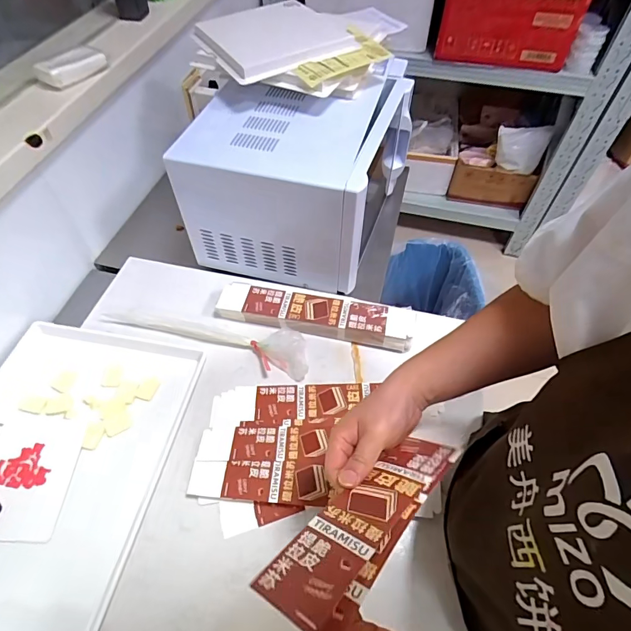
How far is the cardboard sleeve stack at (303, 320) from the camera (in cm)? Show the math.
Edge pixels: (219, 294), (413, 332)
Actual span ≈ 35.3 cm
Span in the image = √((413 − 219)² + (332 − 294)²) = 198 px
Focal length ≈ 410 px
Distance from the camera = focal length × actual span ÷ span in the image = 410 × 35.3 ÷ 198 = 73.1 cm
